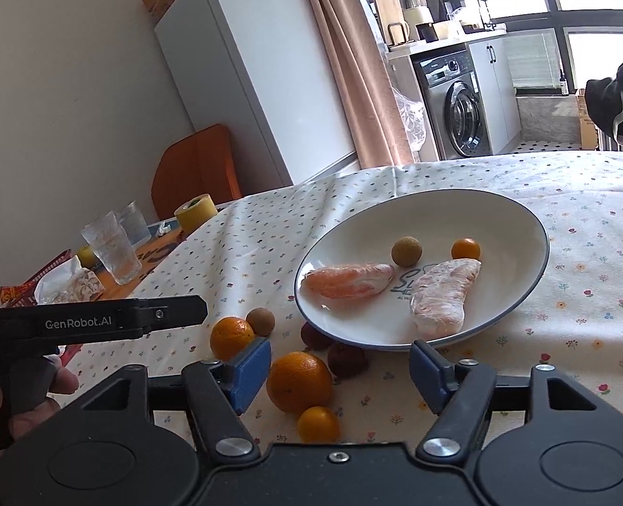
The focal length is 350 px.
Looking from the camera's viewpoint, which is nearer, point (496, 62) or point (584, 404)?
point (584, 404)

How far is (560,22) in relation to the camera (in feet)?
5.243

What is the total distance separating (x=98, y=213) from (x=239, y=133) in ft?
2.143

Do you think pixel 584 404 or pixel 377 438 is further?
pixel 377 438

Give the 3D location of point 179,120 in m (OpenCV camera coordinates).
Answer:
(-0.574, -0.564, 1.368)

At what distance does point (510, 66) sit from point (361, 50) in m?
1.774

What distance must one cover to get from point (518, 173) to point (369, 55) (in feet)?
3.319

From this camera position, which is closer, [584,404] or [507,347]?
[584,404]

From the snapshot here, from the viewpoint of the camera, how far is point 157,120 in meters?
1.313

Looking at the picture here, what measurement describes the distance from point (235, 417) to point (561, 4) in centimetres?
285.0

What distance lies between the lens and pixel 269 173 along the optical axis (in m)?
1.178

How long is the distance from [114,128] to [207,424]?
1.479m

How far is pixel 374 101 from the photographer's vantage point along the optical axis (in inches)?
48.49

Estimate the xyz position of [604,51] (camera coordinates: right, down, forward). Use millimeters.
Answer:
(1998, -1442, 1505)

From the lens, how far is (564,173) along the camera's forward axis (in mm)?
345

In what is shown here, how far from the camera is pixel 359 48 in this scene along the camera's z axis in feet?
3.755

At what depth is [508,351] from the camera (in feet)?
0.633

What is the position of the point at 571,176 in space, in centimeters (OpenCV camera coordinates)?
(31.1, -9.5, 33.4)

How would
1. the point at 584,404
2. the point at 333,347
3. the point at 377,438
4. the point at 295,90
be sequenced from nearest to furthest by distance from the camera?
the point at 584,404 < the point at 377,438 < the point at 333,347 < the point at 295,90

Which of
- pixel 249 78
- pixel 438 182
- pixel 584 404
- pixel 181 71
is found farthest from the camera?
pixel 181 71

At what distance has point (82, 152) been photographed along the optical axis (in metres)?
1.130

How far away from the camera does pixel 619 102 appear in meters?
0.675

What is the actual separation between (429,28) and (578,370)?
2059mm
